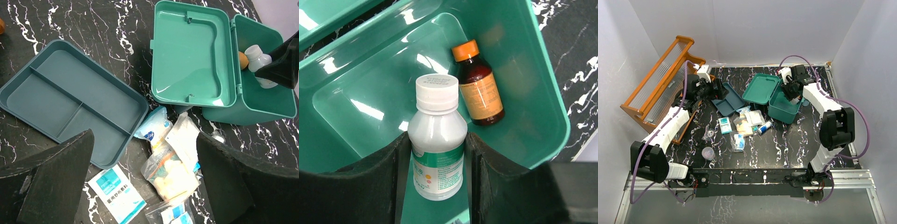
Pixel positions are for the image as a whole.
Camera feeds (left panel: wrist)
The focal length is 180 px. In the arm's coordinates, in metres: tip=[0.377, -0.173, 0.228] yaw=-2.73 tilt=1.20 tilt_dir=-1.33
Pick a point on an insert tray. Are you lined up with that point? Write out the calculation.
Insert tray: at (70, 100)
Spot straight below the gripper: (100, 153)
Error right in the image ≈ -0.061 m
Error up in the image ≈ 0.092 m
Image right, in the arm's axes = (cos(yaw), sin(yaw)) = (cos(-2.73), sin(-2.73)) = (-0.916, -0.400)
Image up, in the arm's axes = (-sin(yaw), cos(yaw)) = (0.400, -0.916)
Move = error right × image right + error up × image up = -0.061 × (-0.916, -0.400) + 0.092 × (0.400, -0.916) = (0.093, -0.060) m
New position = tip + move = (0.377, -0.173) + (0.093, -0.060) = (0.470, -0.233) m
Distance to move = √(0.093² + (-0.060)²) = 0.111 m
Lined up (within 0.02 m)? 0.111 ≥ 0.02, so no
